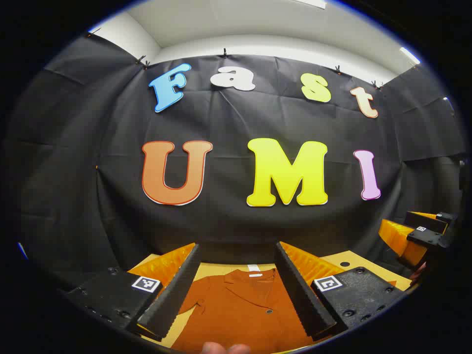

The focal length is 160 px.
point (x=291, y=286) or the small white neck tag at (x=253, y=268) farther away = small white neck tag at (x=253, y=268)
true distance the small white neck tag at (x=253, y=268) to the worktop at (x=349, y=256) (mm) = 525
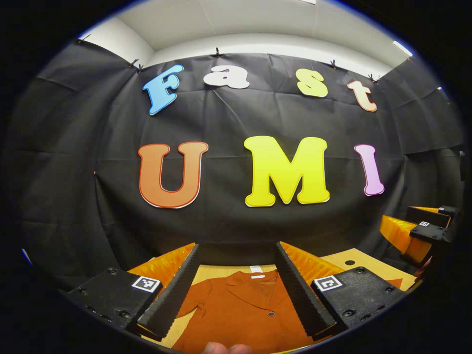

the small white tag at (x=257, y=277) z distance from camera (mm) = 510
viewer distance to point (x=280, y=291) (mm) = 394
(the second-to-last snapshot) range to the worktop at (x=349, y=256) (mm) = 563
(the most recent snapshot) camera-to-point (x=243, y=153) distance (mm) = 599
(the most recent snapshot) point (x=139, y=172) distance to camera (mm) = 599
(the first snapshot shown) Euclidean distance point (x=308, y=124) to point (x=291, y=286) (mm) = 708
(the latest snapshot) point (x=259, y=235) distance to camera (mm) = 570
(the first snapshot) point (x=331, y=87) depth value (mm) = 654
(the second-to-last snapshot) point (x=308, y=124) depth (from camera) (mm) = 622
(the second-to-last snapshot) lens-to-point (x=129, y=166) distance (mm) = 600
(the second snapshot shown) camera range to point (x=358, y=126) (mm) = 597
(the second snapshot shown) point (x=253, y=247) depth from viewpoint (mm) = 576
